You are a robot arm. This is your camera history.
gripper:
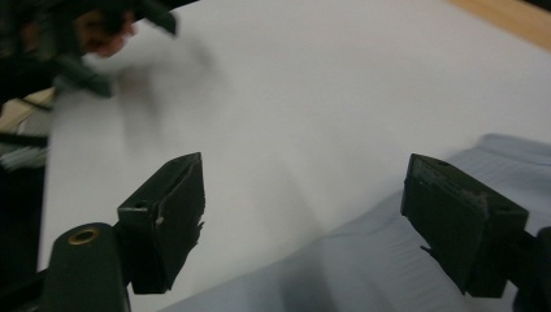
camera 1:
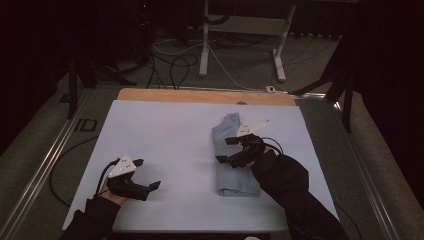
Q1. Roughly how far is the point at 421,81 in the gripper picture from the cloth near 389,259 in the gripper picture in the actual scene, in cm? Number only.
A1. 19.5

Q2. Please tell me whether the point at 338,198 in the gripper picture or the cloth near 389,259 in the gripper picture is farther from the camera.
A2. point at 338,198 in the gripper picture

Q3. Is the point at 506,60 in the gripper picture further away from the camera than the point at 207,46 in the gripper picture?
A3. No.

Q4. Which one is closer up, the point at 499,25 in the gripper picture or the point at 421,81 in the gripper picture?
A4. point at 421,81 in the gripper picture

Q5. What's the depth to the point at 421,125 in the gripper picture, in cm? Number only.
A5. 25.2

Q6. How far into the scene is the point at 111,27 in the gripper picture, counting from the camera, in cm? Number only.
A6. 27.8

